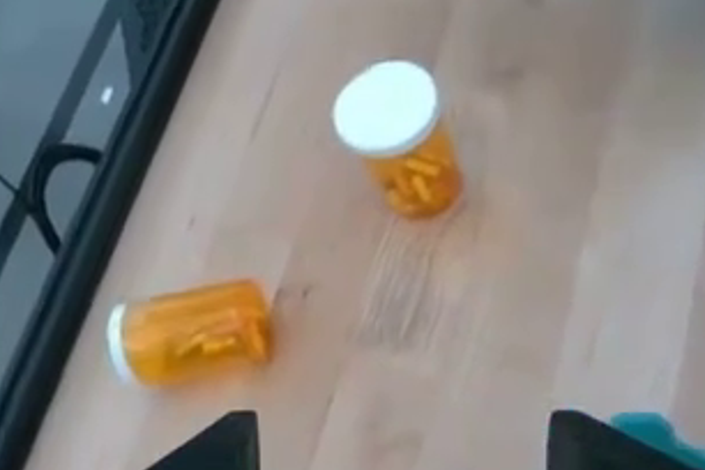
- Could you estimate how far the small bottle at <388, 104> is from the camera? No need to be exact.
- Roughly 12 inches
- What is the real-world size of the small bottle at <388, 104> at its longest? No need to be exact.
- Roughly 3 inches
